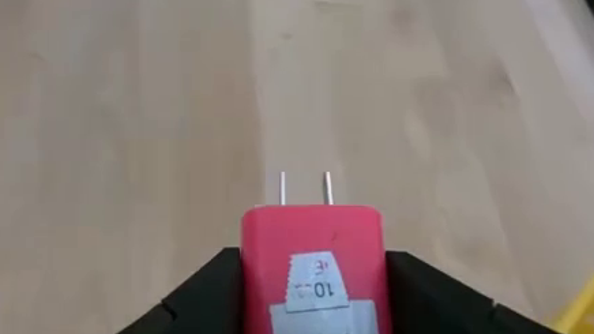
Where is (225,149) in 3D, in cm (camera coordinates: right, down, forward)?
(-4.1, -1.0, 25.2)

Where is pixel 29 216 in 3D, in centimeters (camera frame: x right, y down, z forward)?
(-13.1, 2.4, 20.5)

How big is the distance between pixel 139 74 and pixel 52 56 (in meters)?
0.053

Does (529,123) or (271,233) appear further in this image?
(529,123)

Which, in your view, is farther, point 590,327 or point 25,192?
point 25,192

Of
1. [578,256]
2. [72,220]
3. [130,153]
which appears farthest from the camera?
[578,256]

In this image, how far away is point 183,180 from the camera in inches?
9.24

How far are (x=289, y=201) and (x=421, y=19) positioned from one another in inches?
7.99

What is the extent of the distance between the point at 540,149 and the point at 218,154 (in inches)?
8.60

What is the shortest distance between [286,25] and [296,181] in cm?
12.9

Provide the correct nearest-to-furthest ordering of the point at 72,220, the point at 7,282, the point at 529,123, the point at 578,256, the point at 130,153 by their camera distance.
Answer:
the point at 7,282
the point at 72,220
the point at 130,153
the point at 578,256
the point at 529,123

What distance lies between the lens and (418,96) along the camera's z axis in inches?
12.26

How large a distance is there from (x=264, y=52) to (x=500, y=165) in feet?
0.562

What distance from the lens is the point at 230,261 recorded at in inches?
3.65

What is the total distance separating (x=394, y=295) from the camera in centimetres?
9.1

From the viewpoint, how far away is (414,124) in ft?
0.971

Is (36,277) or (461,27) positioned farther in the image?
(461,27)

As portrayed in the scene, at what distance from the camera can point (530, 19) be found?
0.391 m

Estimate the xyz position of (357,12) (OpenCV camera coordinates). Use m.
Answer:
(0.045, -0.116, 0.345)

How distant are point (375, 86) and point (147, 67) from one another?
0.492ft

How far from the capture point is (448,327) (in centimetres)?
7.0

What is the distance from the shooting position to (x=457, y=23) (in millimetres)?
365

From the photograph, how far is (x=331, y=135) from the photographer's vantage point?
0.902 ft
